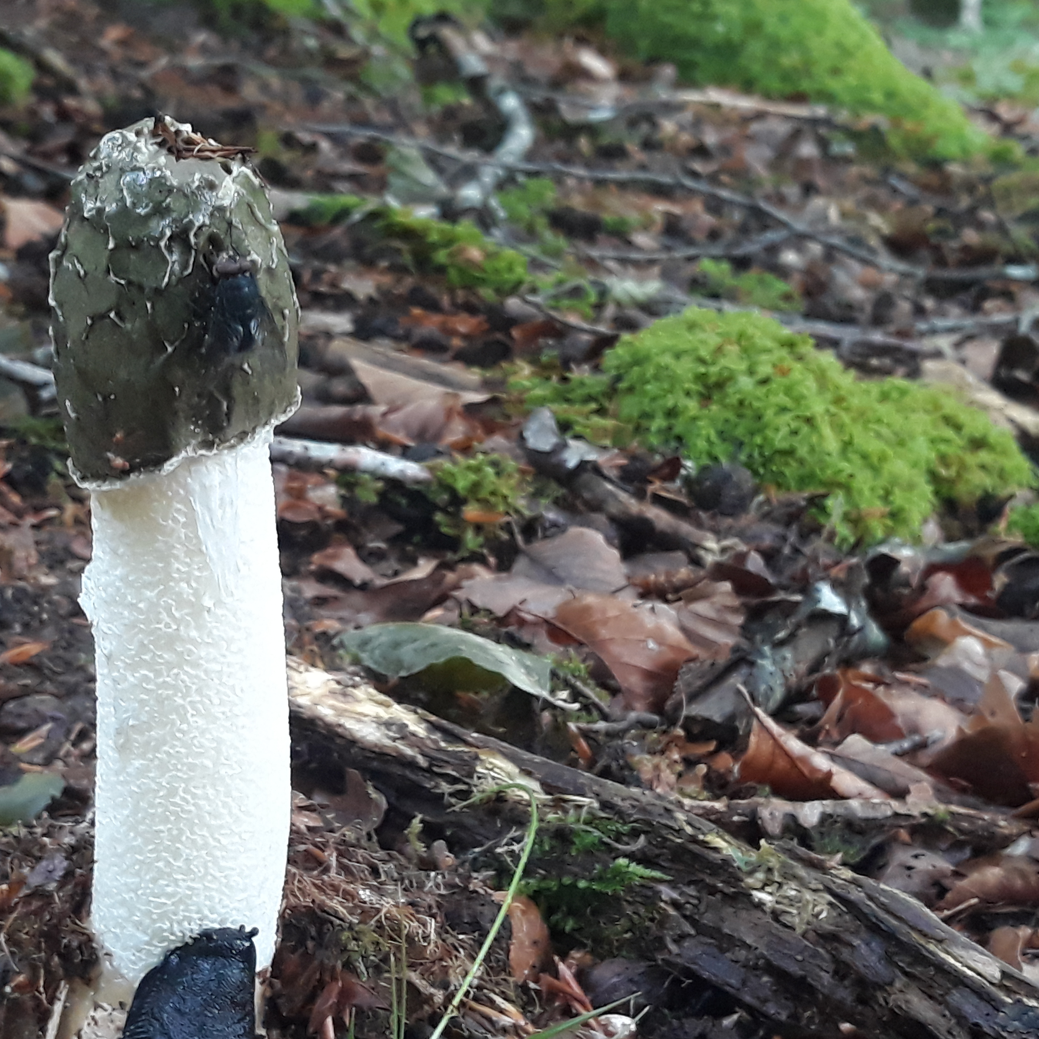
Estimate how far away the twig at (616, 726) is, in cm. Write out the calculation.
Edge pixels: (580, 734), (660, 717)
Actual size ≈ 2.2 cm
Size in the image = √((660 - 580)² + (734 - 717)²) = 82 px
Focal length ≈ 1350 px
Distance = focal length × actual size / size in the image = 1350 × 2.2 / 82 = 36.2 cm
